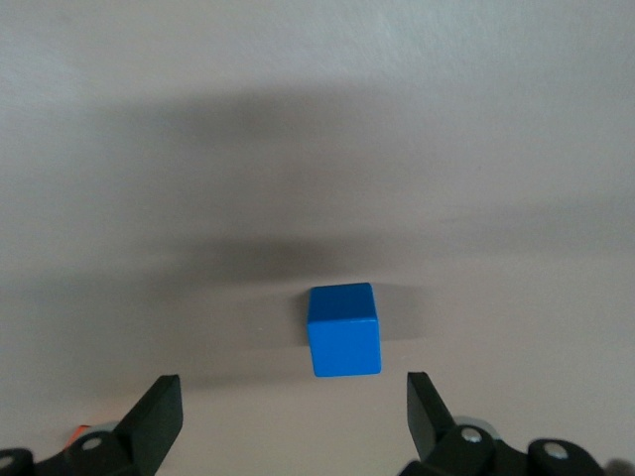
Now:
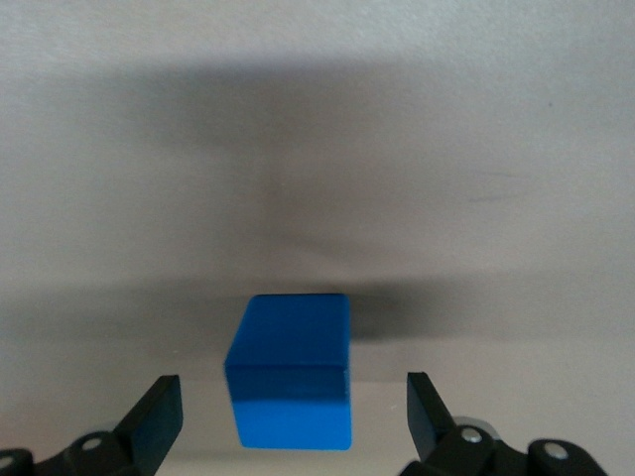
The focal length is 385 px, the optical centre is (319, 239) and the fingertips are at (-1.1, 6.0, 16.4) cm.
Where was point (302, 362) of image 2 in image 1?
[350, 318]
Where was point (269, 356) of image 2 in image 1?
[330, 317]
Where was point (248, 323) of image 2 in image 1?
[313, 302]
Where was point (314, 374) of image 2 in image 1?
[357, 324]
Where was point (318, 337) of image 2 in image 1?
[357, 306]
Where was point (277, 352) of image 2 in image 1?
[334, 314]
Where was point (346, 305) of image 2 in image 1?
[372, 288]
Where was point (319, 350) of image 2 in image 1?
[359, 311]
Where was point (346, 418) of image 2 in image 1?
[377, 352]
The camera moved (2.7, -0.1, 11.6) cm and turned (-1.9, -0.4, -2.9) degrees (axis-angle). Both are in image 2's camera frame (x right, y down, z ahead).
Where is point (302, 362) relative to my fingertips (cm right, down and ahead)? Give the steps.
Same point in image 1: (350, 318)
Lens distortion: small
Corrected for the turn = (350, 318) rotated by (1.9, 0.4, 2.9) degrees = (349, 306)
Shift in y = 306 − 362 = -56 px
Pixels from centre = 306 − 239 = 67 px
Depth = (focal length × move down − pixels from centre × move ahead) / shift = (385 × (-0.1) − 67 × 11.6) / (-56) = (-38.5 − 777.2) / (-56) = -815.7 / (-56) = 14.6 cm
Right of the camera = (x − centre x) × depth / focal length = (302 − 319) × 14.6 / 385 = -0.6 cm
Down from the camera = (y − centre y) × depth / focal length = (362 − 239) × 14.6 / 385 = 4.7 cm
From the fingertips = (right, down, depth) − fingertips = (-0.6, 4.7, 14.6) − (-1.1, 6.0, 16.4) = (0.5, -1.3, -1.8) cm
If I closed now, would that point be between the fingertips? maybe
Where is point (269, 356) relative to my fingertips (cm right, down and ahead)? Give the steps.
Same point in image 1: (330, 317)
Lens distortion: small
Corrected for the turn = (330, 317) rotated by (1.9, 0.4, 2.9) degrees = (329, 304)
Shift in x = 329 − 269 = 60 px
Pixels from centre = 329 − 319 = 10 px
Depth = (focal length × move right − pixels from centre × move ahead) / shift = (385 × 2.7 − 10 × 11.6) / 60 = (1039.5 − 116) / 60 = 923.5 / 60 = 15.4 cm
Right of the camera = (x − centre x) × depth / focal length = (269 − 319) × 15.4 / 385 = -2.0 cm
Down from the camera = (y − centre y) × depth / focal length = (356 − 239) × 15.4 / 385 = 4.7 cm
From the fingertips = (right, down, depth) − fingertips = (-2.0, 4.7, 15.4) − (-1.1, 6.0, 16.4) = (-0.9, -1.3, -1.0) cm
If I closed now, would that point be between the fingertips? maybe
